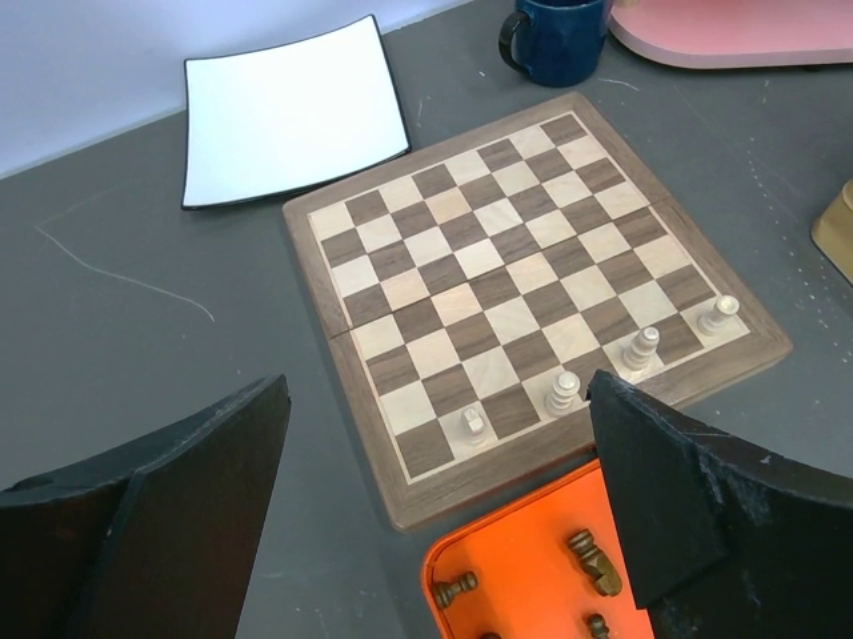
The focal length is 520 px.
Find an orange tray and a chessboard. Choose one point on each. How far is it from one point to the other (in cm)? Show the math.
Orange tray: pixel (535, 593), depth ≈ 31.3 cm
Chessboard: pixel (493, 262), depth ≈ 39.7 cm
Difference in the image plane ≈ 21.0 cm
Depth difference = 39.7 − 31.3 = 8.4 cm
Straight-line distance = √(difference in the image plane² + depth difference²) = √(21.0² + 8.4²) = 22.6 cm
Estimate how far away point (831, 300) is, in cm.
38.0
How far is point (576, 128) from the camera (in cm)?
45.1
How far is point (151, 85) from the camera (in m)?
0.564
